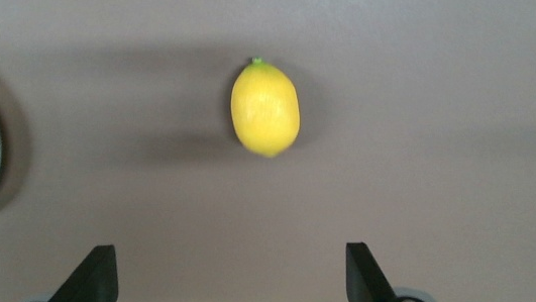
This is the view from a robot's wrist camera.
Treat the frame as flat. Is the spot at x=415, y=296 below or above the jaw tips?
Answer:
Below.
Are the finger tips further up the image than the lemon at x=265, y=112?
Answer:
No.
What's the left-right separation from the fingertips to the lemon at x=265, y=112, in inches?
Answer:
0.8in right.
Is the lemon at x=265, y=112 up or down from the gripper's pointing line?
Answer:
Up.
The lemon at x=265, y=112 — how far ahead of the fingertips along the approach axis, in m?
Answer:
Approximately 0.192m.
